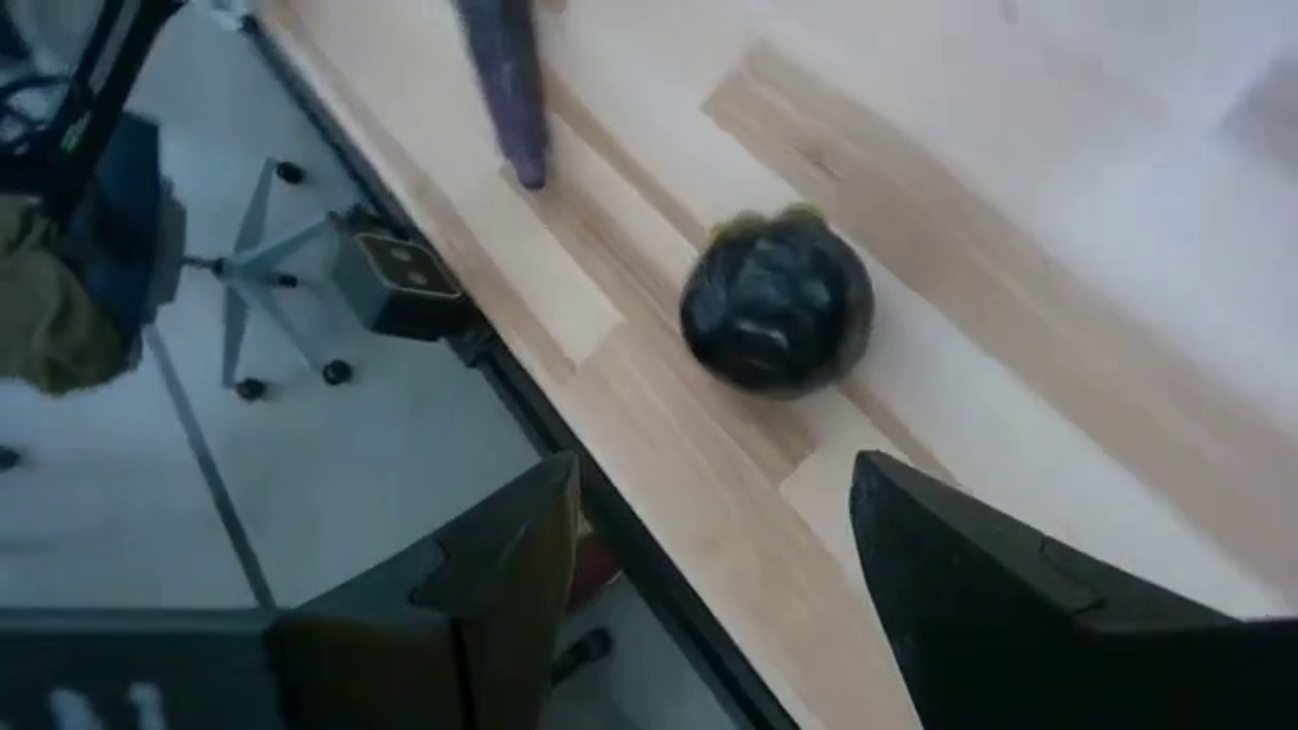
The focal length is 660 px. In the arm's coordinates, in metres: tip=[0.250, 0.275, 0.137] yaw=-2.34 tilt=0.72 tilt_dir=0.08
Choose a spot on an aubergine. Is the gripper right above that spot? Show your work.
Aubergine: at (501, 37)
Spot straight below the gripper: (919, 450)
Error right in the picture ≈ -0.173 m
Error up in the picture ≈ 0.190 m
Picture right, in the arm's axes = (cos(yaw), sin(yaw)) = (cos(-2.34), sin(-2.34)) = (-0.696, -0.718)
Picture up, in the arm's axes = (-sin(yaw), cos(yaw)) = (0.718, -0.696)
Move = error right × picture right + error up × picture up = -0.173 × (-0.696, -0.718) + 0.190 × (0.718, -0.696) = (0.257, -0.008) m
New position = tip + move = (0.250, 0.275) + (0.257, -0.008) = (0.507, 0.267) m
Distance to move = √(0.257² + (-0.008)²) = 0.257 m
Lined up (within 0.02 m)? 0.257 ≥ 0.02, so no
